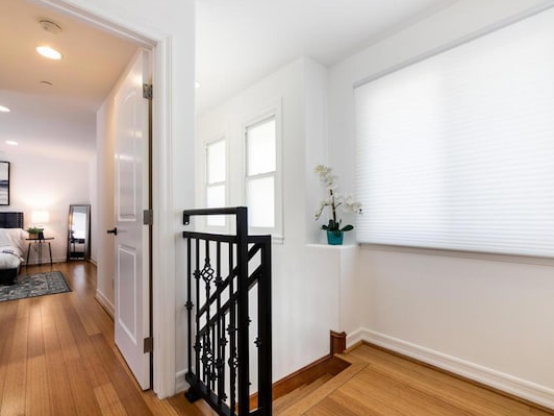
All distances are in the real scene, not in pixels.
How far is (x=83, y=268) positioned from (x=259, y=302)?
18.6 ft

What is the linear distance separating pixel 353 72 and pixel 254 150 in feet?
4.20

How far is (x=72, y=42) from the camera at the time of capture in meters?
2.12

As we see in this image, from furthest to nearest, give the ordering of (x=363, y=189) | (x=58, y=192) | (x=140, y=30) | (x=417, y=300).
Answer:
(x=58, y=192) > (x=363, y=189) > (x=417, y=300) > (x=140, y=30)

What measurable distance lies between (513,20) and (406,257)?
1595mm

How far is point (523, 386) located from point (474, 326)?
0.35 meters

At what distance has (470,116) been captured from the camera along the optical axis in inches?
69.2

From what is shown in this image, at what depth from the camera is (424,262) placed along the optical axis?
6.40 feet

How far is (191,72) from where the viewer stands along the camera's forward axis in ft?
5.62

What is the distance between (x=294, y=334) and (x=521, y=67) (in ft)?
8.18

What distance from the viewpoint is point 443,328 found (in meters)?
1.84

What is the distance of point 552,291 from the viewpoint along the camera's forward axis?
1453mm

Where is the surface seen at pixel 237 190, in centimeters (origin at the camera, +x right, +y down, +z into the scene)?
(-45, -21, 326)

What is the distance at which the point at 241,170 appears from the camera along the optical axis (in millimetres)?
3213

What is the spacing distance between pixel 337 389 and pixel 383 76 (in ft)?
7.49

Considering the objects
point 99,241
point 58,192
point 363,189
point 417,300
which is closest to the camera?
point 417,300

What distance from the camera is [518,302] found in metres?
1.56

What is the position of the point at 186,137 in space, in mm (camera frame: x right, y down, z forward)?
(-535, -422, 1670)

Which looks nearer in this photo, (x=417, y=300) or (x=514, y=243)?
(x=514, y=243)

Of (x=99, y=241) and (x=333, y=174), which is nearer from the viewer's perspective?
(x=333, y=174)

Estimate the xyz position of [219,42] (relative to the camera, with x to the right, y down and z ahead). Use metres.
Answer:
(-0.47, -1.35, 2.29)

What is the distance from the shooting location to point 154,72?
165 centimetres

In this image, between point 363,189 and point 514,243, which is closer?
point 514,243
